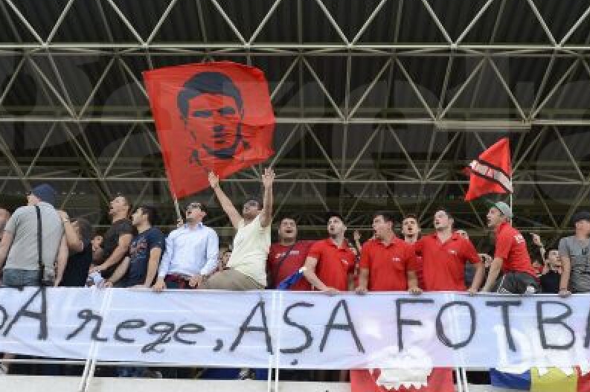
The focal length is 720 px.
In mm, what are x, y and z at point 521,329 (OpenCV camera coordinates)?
(2128, 1255, 6794)

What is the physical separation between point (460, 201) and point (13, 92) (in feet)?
35.3

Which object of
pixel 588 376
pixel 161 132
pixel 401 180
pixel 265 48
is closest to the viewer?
pixel 588 376

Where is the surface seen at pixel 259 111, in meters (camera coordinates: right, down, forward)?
(-0.46, -1.09, 9.27)

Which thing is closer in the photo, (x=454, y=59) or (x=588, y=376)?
(x=588, y=376)

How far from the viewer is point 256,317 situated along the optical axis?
6.87 m

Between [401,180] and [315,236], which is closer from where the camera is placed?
[401,180]

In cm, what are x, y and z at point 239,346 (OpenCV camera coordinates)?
(-52, 140, 676)

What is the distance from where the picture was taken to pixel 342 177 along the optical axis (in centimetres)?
1573

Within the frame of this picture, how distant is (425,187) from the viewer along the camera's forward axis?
58.8 ft

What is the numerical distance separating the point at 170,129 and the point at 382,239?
3212 mm

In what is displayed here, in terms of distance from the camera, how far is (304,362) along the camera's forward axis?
6.65m

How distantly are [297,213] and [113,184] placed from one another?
472 centimetres

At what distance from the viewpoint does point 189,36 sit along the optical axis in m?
13.4

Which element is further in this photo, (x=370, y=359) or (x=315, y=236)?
(x=315, y=236)

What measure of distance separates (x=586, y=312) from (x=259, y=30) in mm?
7377

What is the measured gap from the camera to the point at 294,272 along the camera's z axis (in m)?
7.64

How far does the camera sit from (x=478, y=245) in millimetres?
20522

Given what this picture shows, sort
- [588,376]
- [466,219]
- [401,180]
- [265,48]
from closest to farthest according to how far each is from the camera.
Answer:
[588,376] → [265,48] → [401,180] → [466,219]

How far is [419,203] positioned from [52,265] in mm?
12218

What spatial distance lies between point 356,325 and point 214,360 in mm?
1361

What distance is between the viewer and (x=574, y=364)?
6.60m

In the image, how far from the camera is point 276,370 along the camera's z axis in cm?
658
